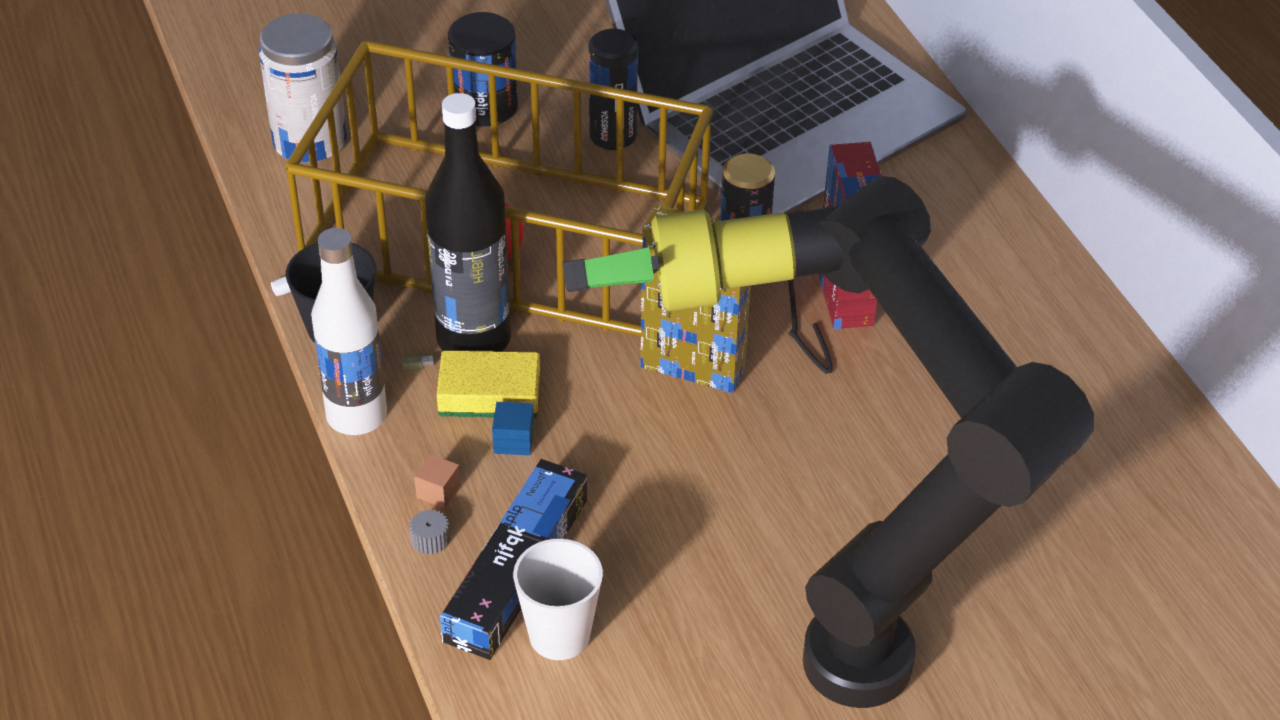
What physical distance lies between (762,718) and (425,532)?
1.169 feet

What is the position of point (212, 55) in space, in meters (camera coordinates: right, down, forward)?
(-0.499, -0.356, 2.441)

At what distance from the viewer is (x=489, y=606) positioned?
183.9cm

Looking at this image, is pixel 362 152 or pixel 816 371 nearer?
pixel 816 371

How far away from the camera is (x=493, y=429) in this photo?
78.41 inches

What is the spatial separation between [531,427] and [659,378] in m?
0.153

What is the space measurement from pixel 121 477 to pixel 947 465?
181.8 centimetres

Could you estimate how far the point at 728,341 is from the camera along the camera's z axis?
2026 mm

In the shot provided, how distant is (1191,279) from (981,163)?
0.349m

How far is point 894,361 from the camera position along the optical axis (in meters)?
2.109

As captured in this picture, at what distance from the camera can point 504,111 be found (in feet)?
7.700

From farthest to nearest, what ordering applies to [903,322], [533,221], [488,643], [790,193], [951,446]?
[790,193]
[533,221]
[488,643]
[903,322]
[951,446]

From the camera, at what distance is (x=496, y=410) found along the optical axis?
2007 mm

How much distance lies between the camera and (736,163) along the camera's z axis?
2113mm

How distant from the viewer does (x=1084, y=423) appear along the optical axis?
1.508m

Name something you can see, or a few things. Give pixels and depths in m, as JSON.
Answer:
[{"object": "box", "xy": [493, 569], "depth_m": 1.868}, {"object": "gear", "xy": [429, 532], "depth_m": 1.919}]

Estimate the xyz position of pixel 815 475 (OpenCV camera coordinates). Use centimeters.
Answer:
(16.8, 11.1, 200.2)

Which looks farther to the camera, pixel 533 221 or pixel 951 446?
pixel 533 221
